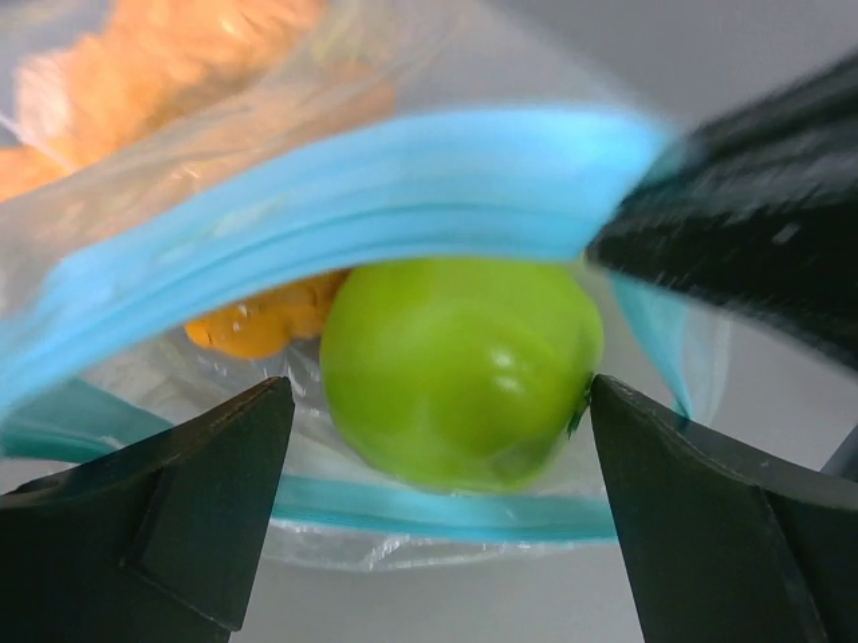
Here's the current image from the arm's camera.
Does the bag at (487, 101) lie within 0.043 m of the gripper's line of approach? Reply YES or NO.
YES

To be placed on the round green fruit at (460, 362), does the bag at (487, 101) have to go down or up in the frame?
down

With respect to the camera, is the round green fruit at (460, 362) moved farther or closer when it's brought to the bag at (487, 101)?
farther

